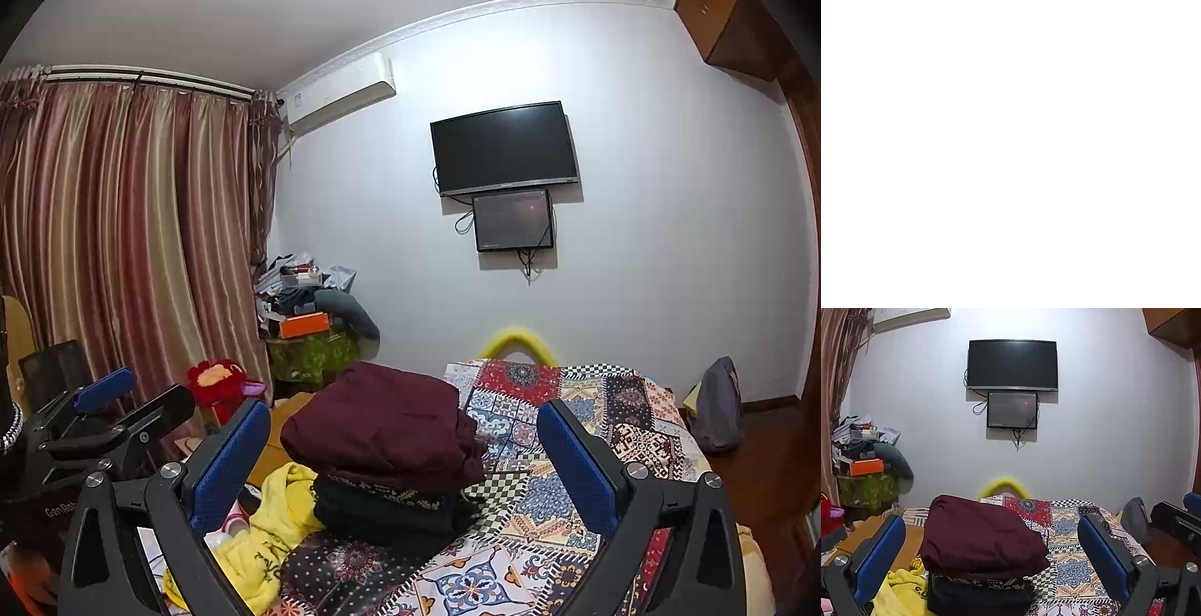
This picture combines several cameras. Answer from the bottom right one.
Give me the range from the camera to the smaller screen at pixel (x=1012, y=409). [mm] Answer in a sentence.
The depth of the smaller screen at pixel (x=1012, y=409) is 1567 mm.
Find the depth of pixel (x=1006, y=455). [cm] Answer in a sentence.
The camera is separated from pixel (x=1006, y=455) by 170.1 cm.
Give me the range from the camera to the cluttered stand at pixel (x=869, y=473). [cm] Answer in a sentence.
Measured from the camera, the cluttered stand at pixel (x=869, y=473) is 127.4 cm away.
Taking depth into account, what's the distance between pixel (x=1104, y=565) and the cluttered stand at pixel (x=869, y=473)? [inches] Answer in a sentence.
As the crow flies, pixel (x=1104, y=565) to the cluttered stand at pixel (x=869, y=473) is 63.3 in.
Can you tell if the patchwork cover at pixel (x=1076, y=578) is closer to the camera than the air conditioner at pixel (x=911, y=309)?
yep
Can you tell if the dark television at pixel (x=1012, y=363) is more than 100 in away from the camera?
nope
